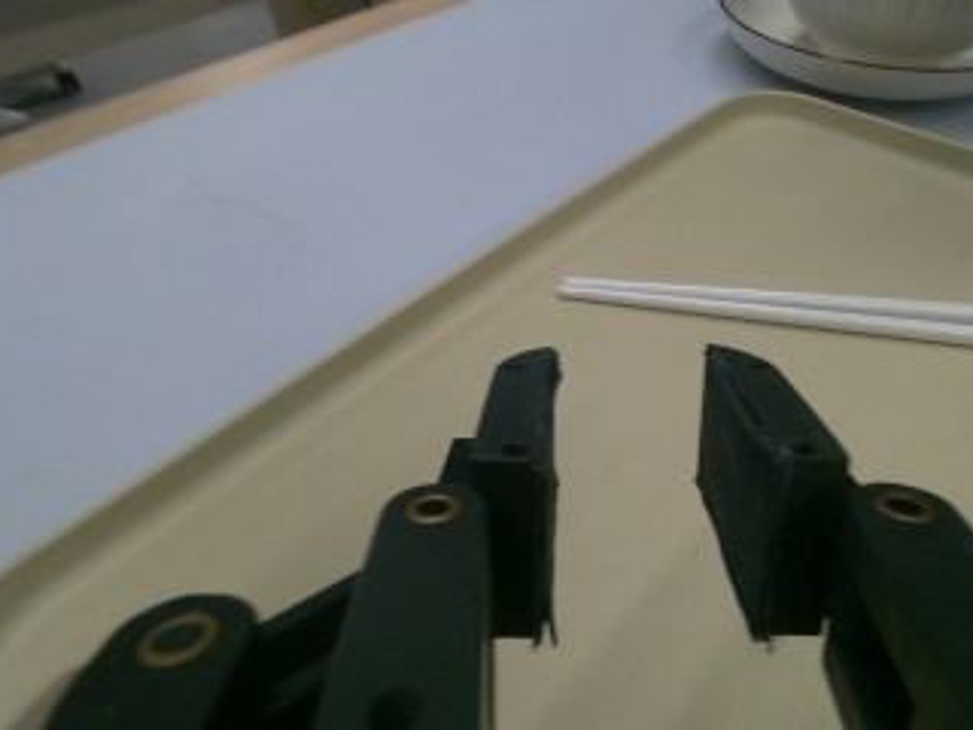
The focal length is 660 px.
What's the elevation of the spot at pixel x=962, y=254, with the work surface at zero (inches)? 0.0
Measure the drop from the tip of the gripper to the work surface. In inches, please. 2.8
